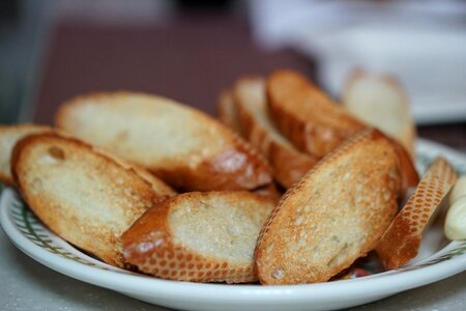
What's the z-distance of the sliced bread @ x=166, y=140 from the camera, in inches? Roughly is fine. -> 19 inches
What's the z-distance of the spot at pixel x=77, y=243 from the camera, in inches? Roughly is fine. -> 17 inches
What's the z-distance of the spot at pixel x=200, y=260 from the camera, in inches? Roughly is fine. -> 15 inches
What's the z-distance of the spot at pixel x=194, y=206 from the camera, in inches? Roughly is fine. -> 16 inches
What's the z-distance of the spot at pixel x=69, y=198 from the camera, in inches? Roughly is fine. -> 17 inches
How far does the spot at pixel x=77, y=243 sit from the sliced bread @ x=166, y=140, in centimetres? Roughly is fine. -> 9 centimetres
